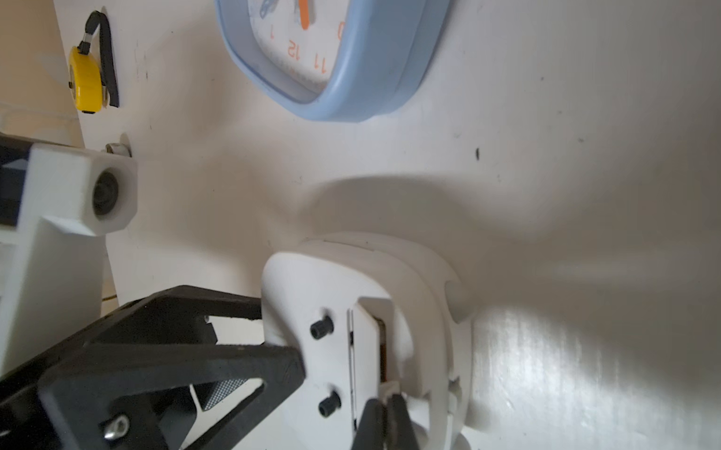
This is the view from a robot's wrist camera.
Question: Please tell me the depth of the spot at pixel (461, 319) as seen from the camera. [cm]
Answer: approximately 10.9 centimetres

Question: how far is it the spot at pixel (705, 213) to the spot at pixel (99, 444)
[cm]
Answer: approximately 18.9 centimetres

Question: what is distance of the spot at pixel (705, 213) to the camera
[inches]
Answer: approximately 2.9 inches

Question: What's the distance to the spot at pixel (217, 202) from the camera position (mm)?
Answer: approximately 232 millimetres

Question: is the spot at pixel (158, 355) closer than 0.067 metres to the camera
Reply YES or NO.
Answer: NO

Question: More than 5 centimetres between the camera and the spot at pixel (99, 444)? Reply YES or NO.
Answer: YES

